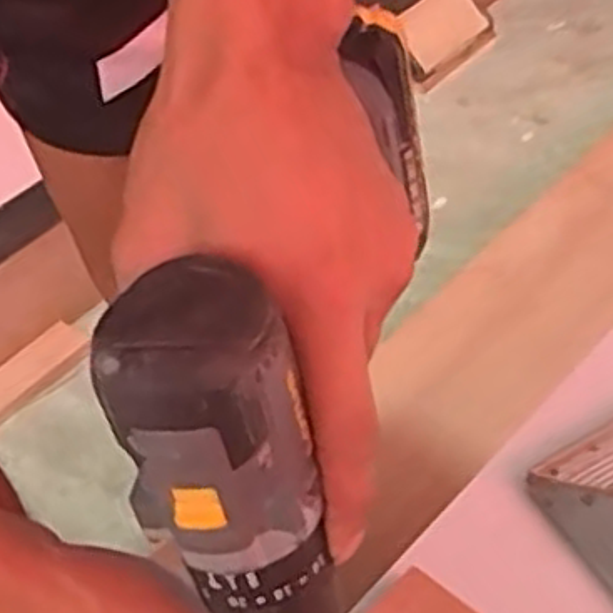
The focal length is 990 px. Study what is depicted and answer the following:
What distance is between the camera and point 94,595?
1.099 ft

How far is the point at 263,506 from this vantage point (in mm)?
284

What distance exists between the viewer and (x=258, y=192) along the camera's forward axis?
29.4cm

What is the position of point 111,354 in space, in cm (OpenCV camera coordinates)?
(-5.1, 1.3, 26.6)

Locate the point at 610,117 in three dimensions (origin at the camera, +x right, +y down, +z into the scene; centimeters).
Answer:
(47.3, -29.3, 152.5)

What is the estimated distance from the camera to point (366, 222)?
0.302 m

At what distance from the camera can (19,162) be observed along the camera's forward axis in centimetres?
122.2

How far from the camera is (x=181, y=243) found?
11.60 inches

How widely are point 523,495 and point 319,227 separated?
272mm

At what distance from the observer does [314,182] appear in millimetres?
296

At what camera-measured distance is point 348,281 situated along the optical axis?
296 millimetres

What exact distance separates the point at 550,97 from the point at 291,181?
4.551 feet

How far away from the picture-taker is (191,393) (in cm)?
25.8

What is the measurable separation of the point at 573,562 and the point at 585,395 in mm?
108

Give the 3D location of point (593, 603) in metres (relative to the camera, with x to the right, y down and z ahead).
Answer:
(0.139, 0.144, 0.466)

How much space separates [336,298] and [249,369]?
0.143 ft

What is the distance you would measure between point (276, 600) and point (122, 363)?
100mm

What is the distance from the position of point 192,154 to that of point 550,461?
29.6 centimetres
